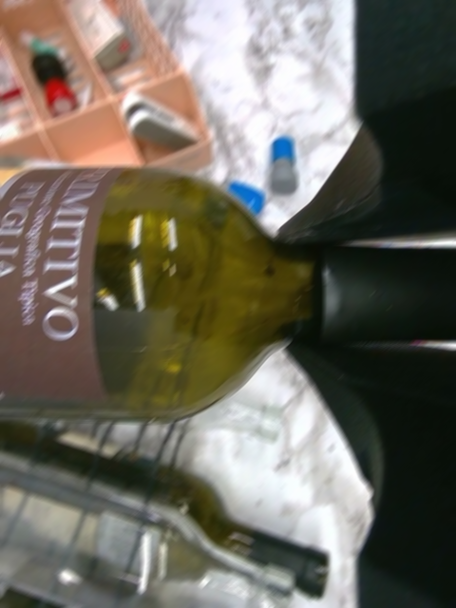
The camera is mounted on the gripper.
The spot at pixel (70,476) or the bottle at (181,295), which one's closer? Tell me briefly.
Going with the bottle at (181,295).
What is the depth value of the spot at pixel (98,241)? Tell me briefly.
Its depth is about 9cm.
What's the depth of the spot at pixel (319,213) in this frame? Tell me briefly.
The depth is 10cm.
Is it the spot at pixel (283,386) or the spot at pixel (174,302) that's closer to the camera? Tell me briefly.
The spot at pixel (174,302), it seems.
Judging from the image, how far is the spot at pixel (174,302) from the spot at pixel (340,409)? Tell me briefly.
That's roughly 4cm.
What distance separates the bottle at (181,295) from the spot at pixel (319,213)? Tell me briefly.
It comes to 4cm.
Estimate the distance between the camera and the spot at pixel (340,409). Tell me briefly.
I'd estimate 9cm.
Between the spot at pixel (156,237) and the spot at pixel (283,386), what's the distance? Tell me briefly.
About 33cm, straight-line.
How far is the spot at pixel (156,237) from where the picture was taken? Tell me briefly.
10cm.
